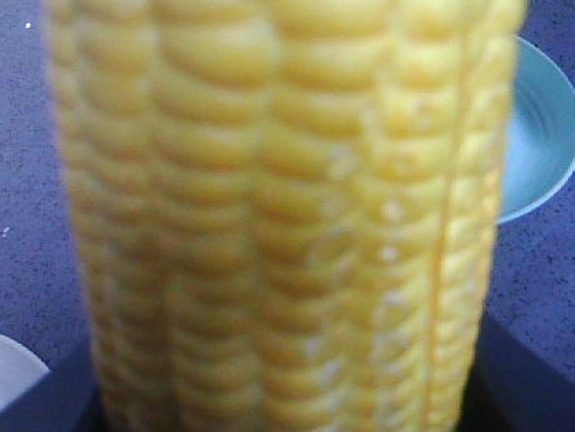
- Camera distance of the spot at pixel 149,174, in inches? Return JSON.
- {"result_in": 2.5}
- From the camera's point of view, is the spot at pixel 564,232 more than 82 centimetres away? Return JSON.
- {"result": false}
